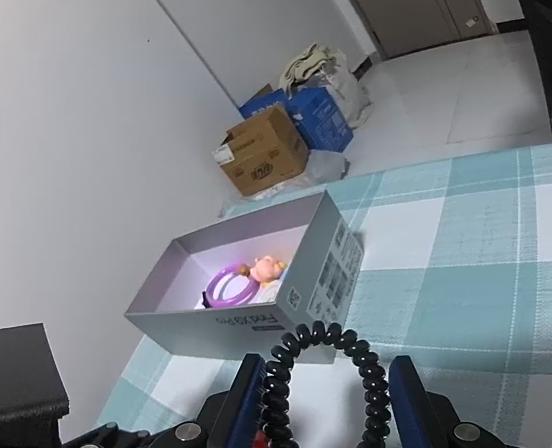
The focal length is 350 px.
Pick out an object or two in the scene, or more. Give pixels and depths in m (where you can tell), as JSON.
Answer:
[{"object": "desk", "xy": [519, 288], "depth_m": 0.155}, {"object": "purple ring", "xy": [229, 291]}, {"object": "black coil hair tie", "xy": [323, 404]}]

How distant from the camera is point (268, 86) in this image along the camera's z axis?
1.551 m

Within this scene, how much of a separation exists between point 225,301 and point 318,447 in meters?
0.158

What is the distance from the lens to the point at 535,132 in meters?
0.850

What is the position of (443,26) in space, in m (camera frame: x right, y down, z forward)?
(1.033, -1.372, 1.882)

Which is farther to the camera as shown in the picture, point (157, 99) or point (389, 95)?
point (389, 95)

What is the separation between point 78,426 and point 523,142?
63.37 inches

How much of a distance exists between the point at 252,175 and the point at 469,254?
3.520 ft

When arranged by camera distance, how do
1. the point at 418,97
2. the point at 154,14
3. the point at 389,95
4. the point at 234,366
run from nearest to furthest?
the point at 234,366
the point at 154,14
the point at 418,97
the point at 389,95

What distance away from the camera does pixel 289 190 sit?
45.34 inches

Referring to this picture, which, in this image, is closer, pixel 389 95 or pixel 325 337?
pixel 325 337

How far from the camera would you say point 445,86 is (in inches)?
56.61

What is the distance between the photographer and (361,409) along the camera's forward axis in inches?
6.40

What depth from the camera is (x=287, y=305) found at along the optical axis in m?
0.178

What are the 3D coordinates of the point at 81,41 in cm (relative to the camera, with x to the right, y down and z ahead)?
(-67.0, -62.9, 92.9)

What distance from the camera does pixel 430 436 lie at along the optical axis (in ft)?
0.207

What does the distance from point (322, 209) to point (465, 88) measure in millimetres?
1479

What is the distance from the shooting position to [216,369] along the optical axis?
0.839 ft
